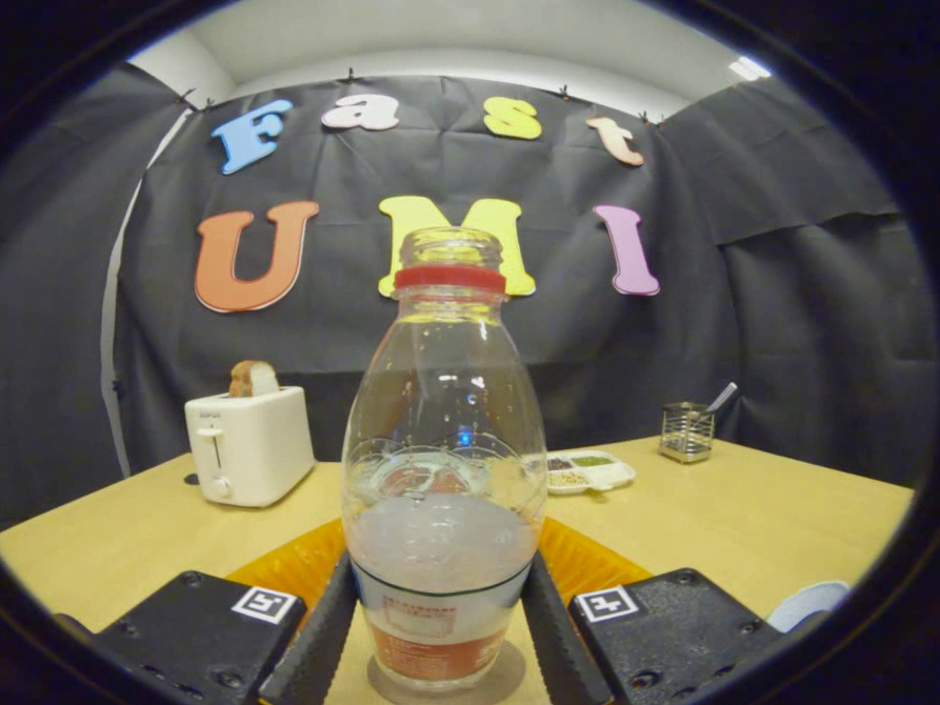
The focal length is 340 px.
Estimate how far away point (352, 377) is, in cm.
65.2
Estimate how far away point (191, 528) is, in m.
0.286
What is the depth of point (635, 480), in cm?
42.0
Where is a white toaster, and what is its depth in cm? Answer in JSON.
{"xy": [247, 429], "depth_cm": 37.0}
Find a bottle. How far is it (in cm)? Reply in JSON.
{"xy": [444, 435], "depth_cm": 8.5}
